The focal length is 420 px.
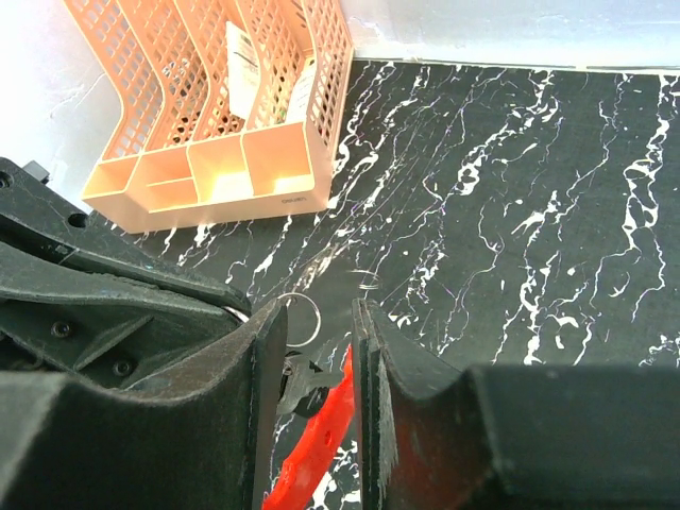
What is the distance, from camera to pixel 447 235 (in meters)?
0.43

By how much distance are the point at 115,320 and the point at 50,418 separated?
0.15 metres

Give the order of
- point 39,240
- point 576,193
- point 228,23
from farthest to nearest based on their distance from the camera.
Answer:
point 228,23, point 576,193, point 39,240

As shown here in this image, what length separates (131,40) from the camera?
628mm

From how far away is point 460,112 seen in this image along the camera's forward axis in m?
0.51

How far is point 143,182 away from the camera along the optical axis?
54.5cm

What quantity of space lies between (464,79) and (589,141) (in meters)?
0.18

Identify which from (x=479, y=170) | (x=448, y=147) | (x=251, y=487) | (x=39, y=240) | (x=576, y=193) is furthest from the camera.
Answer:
(x=448, y=147)

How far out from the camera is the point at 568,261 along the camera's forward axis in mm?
375

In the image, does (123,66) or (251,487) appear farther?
(123,66)

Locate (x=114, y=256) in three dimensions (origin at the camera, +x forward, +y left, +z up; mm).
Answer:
(160, 87, 1)

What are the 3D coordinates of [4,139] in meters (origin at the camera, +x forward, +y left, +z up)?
(0.591, 0.480, 0.170)

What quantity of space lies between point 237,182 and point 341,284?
0.712 feet

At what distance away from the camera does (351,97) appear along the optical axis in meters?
0.60

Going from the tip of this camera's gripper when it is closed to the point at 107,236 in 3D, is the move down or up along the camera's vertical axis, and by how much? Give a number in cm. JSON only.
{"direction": "up", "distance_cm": 2.6}

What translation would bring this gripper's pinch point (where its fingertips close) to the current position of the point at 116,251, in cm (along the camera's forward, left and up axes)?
(1.3, 7.9, 2.0)

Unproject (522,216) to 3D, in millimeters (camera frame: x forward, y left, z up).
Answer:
(413, -180, 42)

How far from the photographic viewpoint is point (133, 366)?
0.602 ft

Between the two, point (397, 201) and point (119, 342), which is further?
point (397, 201)

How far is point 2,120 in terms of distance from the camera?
1.917ft

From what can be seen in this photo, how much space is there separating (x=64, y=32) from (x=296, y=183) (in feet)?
1.42

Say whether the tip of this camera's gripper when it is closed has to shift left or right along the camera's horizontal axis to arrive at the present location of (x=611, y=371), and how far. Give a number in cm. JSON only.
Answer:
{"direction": "right", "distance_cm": 3.1}

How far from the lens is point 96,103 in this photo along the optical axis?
673 mm

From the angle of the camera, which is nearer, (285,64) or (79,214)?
(79,214)

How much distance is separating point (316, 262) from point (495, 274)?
0.19 metres

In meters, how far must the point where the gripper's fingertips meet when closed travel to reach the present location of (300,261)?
0.34

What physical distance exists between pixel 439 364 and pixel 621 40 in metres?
0.54
